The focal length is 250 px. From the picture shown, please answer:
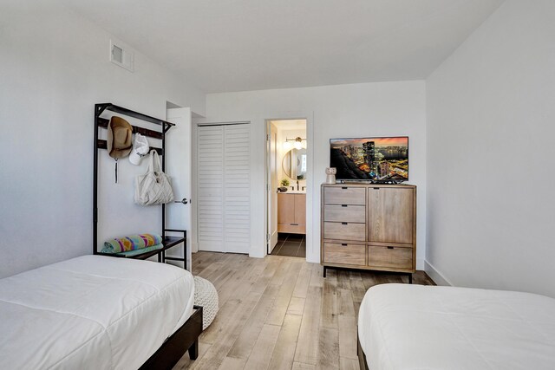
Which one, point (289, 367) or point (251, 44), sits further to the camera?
point (251, 44)

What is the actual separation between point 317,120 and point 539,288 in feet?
8.89

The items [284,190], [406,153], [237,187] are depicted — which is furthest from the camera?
[284,190]

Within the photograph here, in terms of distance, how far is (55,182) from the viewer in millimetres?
1766

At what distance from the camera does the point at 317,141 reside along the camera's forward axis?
11.5ft

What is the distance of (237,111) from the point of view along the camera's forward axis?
3746 mm

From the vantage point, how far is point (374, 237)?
2857 millimetres

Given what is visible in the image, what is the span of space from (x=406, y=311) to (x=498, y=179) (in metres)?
1.41

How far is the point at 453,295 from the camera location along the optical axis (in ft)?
3.94

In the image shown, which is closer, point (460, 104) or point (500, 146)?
point (500, 146)

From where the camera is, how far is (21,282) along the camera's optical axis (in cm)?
132

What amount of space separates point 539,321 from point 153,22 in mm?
2946

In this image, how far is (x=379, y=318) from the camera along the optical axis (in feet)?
3.46

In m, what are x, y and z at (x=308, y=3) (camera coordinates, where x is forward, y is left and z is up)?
(1.79, -0.22, 1.30)

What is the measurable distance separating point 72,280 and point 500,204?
9.03ft

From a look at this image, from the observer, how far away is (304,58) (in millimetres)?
2635

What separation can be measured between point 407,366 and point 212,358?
136 centimetres

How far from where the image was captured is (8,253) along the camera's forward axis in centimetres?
154

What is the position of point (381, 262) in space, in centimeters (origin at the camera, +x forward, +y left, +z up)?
(285, -119, -88)

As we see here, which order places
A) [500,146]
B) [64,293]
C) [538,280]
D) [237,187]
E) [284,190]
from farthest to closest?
1. [284,190]
2. [237,187]
3. [500,146]
4. [538,280]
5. [64,293]

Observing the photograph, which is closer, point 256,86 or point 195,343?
point 195,343

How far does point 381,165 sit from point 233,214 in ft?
7.34

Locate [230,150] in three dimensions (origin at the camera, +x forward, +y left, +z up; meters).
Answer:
(3.84, 0.73, 0.53)
